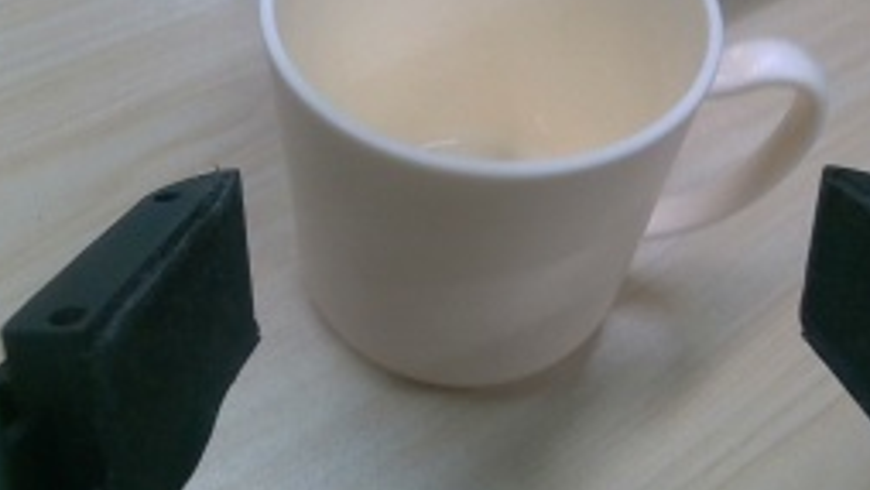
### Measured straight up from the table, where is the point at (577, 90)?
4.4 cm

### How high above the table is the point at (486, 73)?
3.5 cm

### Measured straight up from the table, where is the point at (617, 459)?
0.0 cm

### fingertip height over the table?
8.4 cm

